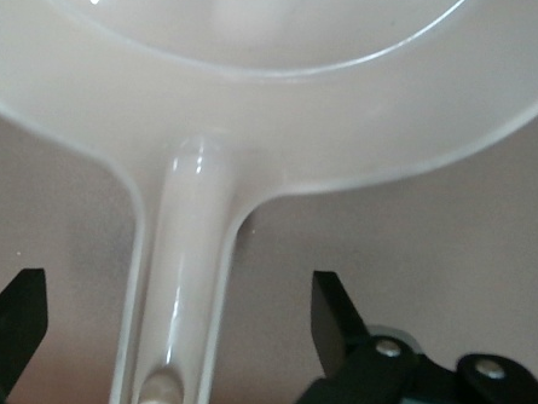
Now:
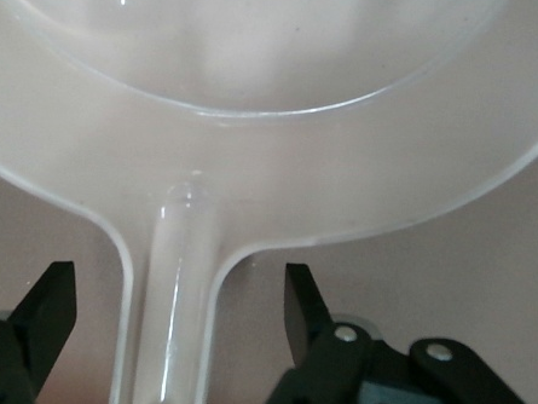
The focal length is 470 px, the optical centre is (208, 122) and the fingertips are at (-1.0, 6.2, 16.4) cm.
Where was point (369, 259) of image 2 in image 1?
[370, 224]
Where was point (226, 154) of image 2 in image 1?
[236, 108]
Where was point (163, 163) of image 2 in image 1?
[174, 115]
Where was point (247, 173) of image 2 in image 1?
[259, 125]
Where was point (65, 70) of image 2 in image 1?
[69, 21]
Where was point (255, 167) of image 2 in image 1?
[267, 120]
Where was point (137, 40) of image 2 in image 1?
out of view
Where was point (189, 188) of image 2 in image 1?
[200, 141]
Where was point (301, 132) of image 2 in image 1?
[311, 88]
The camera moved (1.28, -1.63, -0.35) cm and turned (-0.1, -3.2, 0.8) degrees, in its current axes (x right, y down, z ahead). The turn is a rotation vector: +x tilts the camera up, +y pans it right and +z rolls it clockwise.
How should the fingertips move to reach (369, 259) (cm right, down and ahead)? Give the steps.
Same point in image 1: (370, 224)
Lens distortion: small
Without the rotation = (370, 224) rotated by (0.1, 3.2, -0.8) degrees = (401, 223)
Shift in y = 223 - 259 = -36 px
Pixels from centre = 223 - 122 = 101 px
Depth = (focal length * move down - pixels from centre * move ahead) / shift = (470 * (-1.63) - 101 * (-0.35)) / (-36) = (-766.1 - (-35.35)) / (-36) = -730.75 / (-36) = 20.3 cm
Right of the camera = (x - centre x) * depth / focal length = (369 - 208) * 20.3 / 470 = 7.0 cm
Down from the camera = (y - centre y) * depth / focal length = (259 - 122) * 20.3 / 470 = 5.9 cm
From the fingertips = (right, down, depth) - fingertips = (7.0, 5.9, 20.3) - (-1.0, 6.2, 16.4) = (8.0, -0.3, 3.9) cm
Would the fingertips close on that exact spot? no
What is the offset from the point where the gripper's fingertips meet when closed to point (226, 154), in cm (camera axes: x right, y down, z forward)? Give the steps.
Same point in image 1: (236, 108)
Lens distortion: small
Without the rotation = (236, 108) rotated by (0.1, 3.2, -0.8) degrees = (262, 107)
Shift in y = 107 - 154 = -47 px
Pixels from centre = 107 - 122 = -15 px
Depth = (focal length * move down - pixels from centre * move ahead) / shift = (470 * (-1.63) - (-15) * (-0.35)) / (-47) = (-766.1 - 5.25) / (-47) = -771.35 / (-47) = 16.4 cm
Right of the camera = (x - centre x) * depth / focal length = (226 - 208) * 16.4 / 470 = 0.6 cm
Down from the camera = (y - centre y) * depth / focal length = (154 - 122) * 16.4 / 470 = 1.1 cm
From the fingertips = (right, down, depth) - fingertips = (0.6, 1.1, 16.4) - (-1.0, 6.2, 16.4) = (1.6, -5.1, 0.0) cm
Would the fingertips close on that exact spot? no
